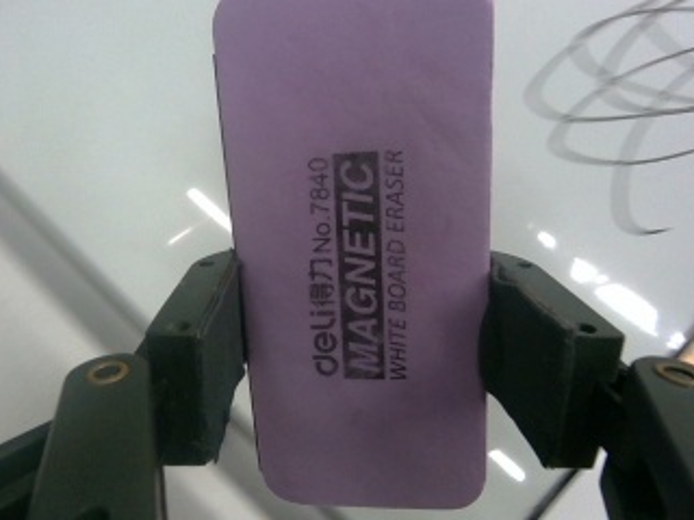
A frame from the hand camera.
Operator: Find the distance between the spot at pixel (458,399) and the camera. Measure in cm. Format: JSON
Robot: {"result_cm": 9.3}
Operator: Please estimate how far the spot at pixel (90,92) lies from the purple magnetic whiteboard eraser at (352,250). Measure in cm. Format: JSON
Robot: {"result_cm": 16.7}
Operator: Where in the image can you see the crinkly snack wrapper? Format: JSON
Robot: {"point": null}
